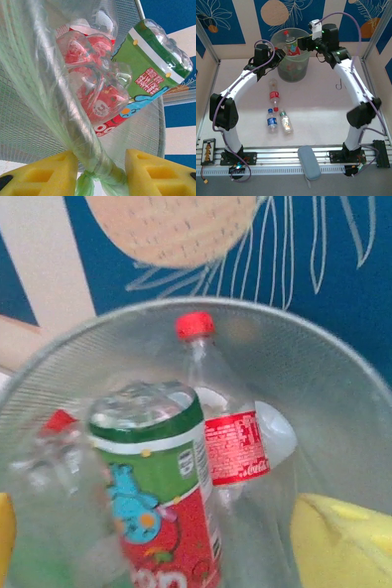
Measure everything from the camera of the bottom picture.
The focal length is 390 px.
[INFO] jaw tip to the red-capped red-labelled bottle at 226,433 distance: 6.9 inches
